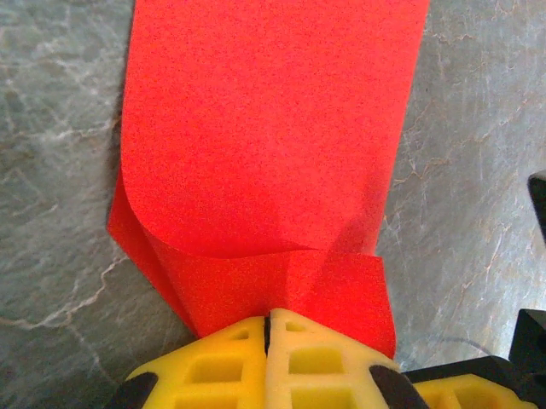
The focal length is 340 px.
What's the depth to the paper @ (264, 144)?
approx. 8.6 cm

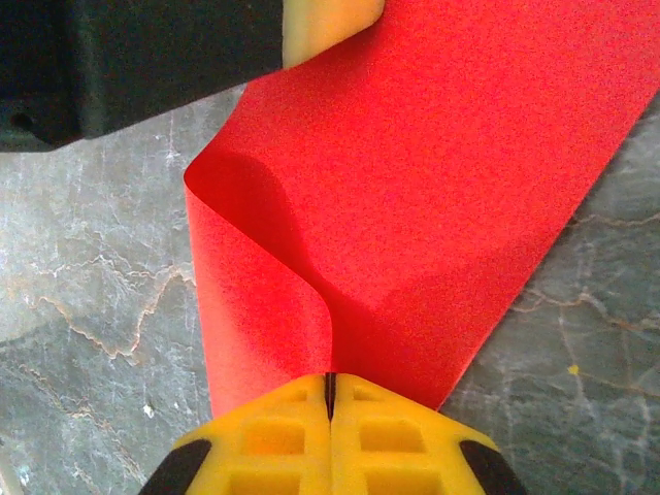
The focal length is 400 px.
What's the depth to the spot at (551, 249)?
approx. 7.3 cm

